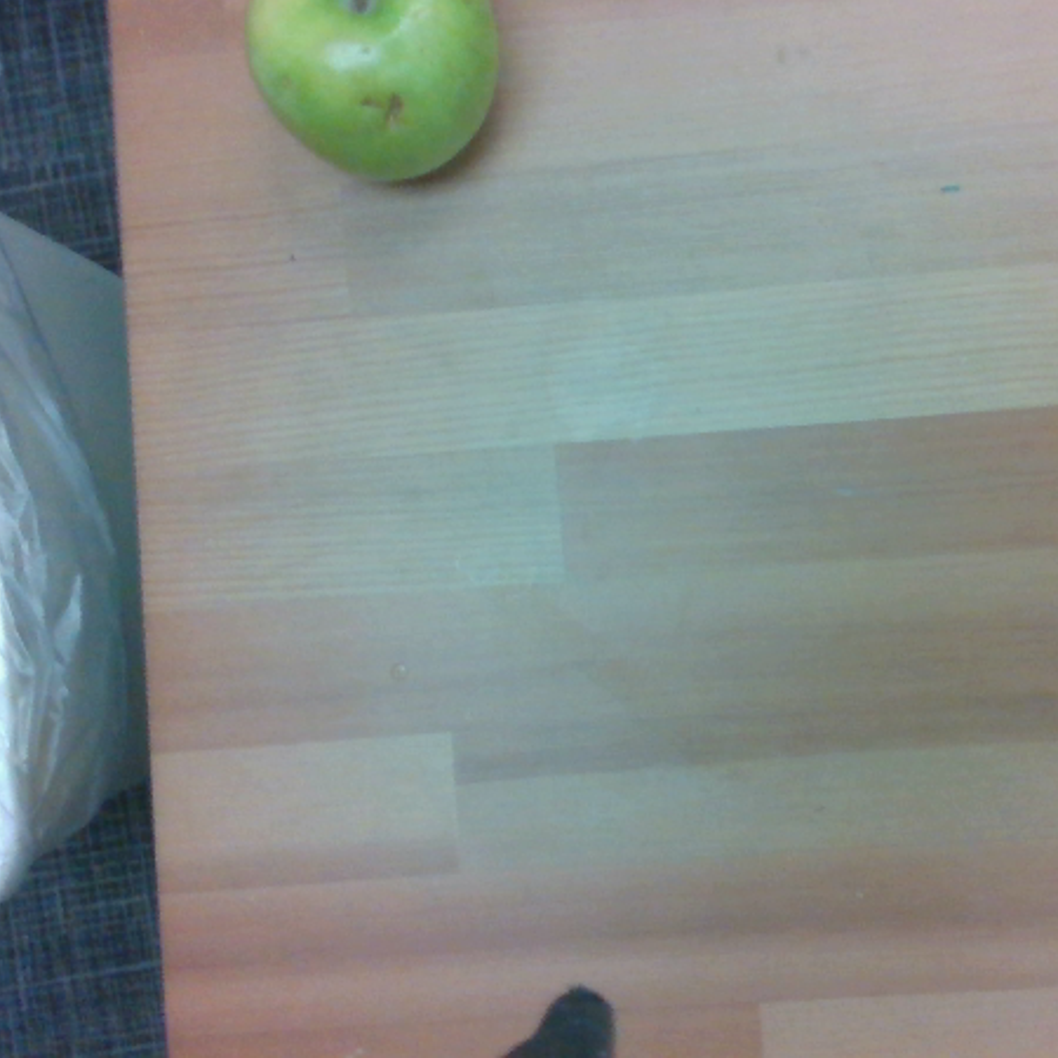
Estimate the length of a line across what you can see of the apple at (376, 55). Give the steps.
True size ≈ 7.2 cm
Edges: (248, 55), (497, 55)
Size in pixels = 497 - 248 = 249 px
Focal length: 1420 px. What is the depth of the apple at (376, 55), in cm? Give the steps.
Depth = focal length × true size / size in pixels = 1420 × 7.2 / 249 = 41.1 cm
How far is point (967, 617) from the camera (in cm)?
44.7
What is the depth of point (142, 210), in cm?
46.1
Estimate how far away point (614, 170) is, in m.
0.457
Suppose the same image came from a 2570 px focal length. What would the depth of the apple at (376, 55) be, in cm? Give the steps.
Depth = focal length × true size / size in pixels = 2570 × 7.2 / 249 = 74.3 cm
